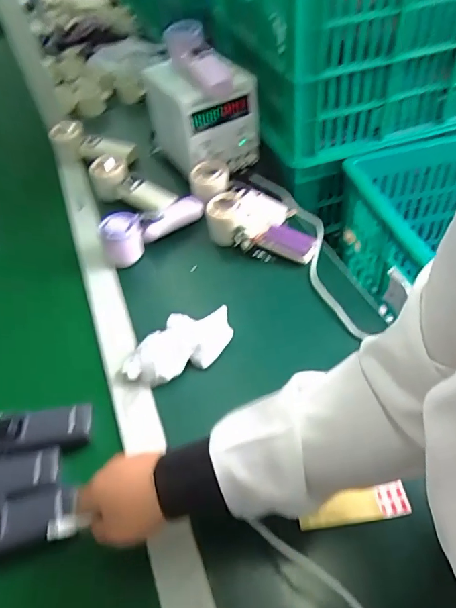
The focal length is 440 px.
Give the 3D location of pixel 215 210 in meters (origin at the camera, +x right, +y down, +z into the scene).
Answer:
(-0.018, -0.132, 0.624)

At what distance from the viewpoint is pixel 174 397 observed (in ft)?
1.640

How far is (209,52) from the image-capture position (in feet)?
2.238

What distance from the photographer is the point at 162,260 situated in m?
0.651

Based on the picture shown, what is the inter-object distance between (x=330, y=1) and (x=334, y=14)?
0.019 metres

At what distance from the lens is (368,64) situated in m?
0.611

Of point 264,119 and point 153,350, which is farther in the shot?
point 264,119

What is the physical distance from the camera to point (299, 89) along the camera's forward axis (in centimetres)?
59.6

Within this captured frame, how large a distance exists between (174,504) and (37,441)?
20.0 centimetres

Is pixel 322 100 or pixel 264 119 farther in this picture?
pixel 264 119

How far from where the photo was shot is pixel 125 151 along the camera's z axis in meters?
0.839

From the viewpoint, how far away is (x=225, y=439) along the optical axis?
0.330 metres

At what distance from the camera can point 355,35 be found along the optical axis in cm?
58.1

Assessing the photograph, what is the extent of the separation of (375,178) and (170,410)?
1.583 ft

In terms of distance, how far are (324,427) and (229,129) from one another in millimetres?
543

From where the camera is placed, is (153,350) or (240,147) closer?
(153,350)

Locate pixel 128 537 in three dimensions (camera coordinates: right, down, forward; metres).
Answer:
(-0.076, 0.179, 0.338)

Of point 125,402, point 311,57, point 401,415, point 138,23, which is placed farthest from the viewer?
point 138,23

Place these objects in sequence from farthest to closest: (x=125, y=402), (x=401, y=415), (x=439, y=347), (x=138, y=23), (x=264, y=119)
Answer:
(x=138, y=23) → (x=264, y=119) → (x=125, y=402) → (x=401, y=415) → (x=439, y=347)

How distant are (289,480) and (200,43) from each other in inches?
25.52

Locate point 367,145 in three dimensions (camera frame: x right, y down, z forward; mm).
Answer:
(218, -248, 690)

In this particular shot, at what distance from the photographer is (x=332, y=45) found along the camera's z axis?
579 millimetres

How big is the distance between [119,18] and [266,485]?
4.662 ft
